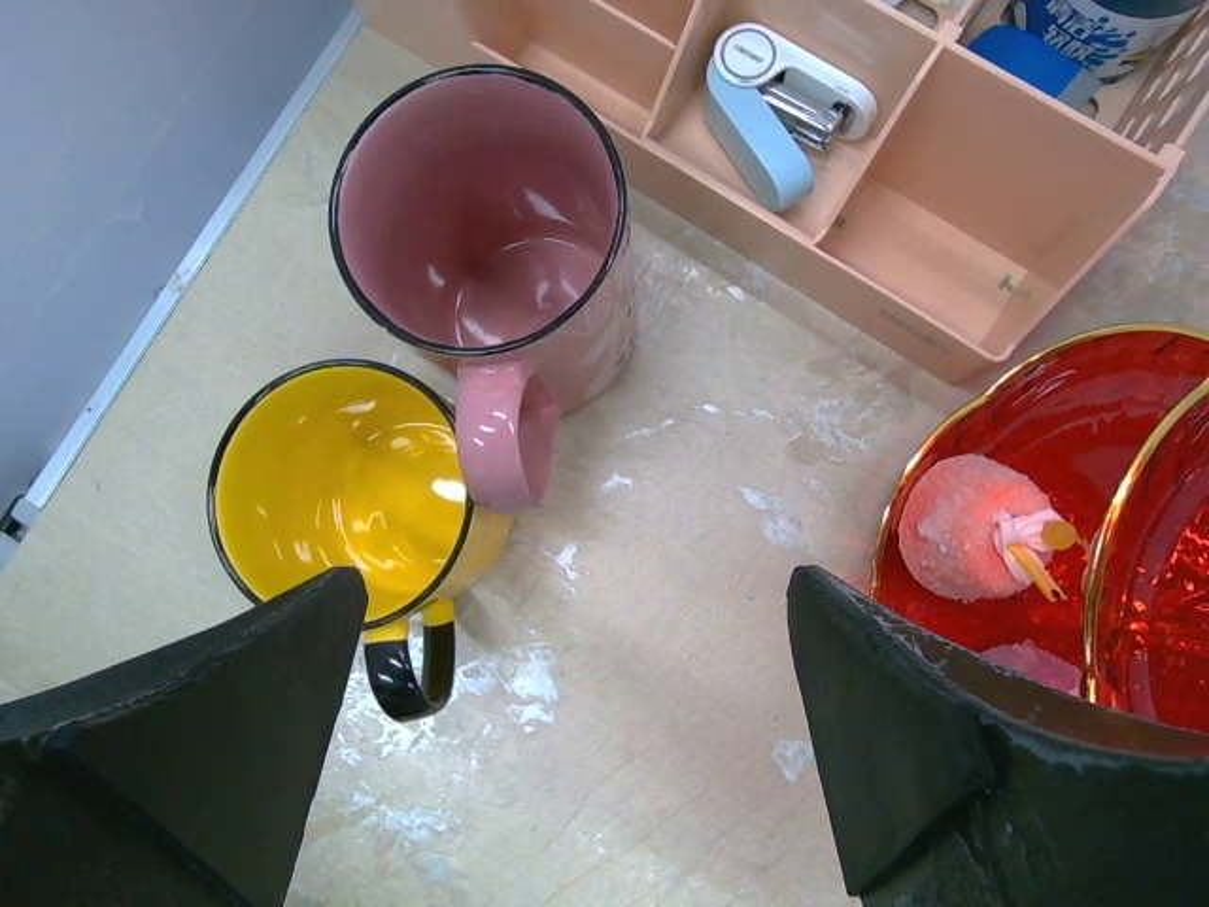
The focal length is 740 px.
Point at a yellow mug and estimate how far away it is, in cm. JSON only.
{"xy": [333, 471], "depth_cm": 30.2}
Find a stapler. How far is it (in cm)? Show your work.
Position in the image: (779, 102)
Endpoints: (714, 48), (821, 152)
Apparent span = √((821 − 714)² + (152 − 48)²) = 149 px
Real span ≈ 5.7 cm
Distance from the camera = focal length × real span ÷ apparent span = 740 × 5.7 ÷ 149 = 28.3 cm
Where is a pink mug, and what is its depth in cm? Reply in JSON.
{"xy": [480, 218], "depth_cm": 28.2}
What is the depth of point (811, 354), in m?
0.318
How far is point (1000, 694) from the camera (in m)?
0.082
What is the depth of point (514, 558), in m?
0.315
